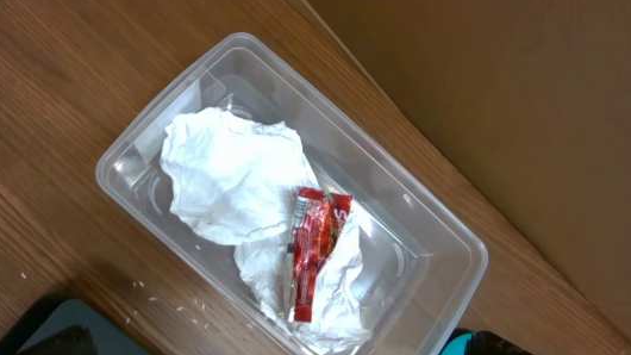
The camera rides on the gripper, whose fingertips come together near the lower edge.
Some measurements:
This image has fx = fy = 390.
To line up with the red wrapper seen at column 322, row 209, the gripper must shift right.
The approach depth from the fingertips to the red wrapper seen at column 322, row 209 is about 0.288 meters.
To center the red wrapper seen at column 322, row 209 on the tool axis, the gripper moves 0.040 meters to the right and 0.103 meters down.
